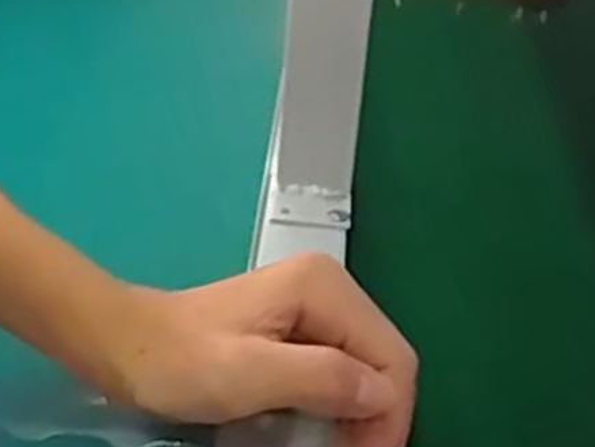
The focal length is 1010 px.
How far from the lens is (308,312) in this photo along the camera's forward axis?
1.079ft

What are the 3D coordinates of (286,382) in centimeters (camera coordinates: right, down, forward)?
(-0.3, 4.7, 30.3)

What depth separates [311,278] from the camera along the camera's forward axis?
33.3cm

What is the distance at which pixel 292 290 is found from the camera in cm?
33.0

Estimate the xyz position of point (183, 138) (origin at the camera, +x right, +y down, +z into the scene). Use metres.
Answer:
(-0.091, -0.067, 0.801)

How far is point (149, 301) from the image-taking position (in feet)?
1.096

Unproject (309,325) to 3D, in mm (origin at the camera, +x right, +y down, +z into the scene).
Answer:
(4, 33, 329)

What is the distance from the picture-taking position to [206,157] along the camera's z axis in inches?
31.49

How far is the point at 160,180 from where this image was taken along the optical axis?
0.801 meters

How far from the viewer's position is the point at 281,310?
32.7 cm

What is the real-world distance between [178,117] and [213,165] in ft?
0.161

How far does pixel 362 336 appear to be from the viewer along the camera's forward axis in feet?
1.087

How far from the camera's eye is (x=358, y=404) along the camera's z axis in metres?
0.312
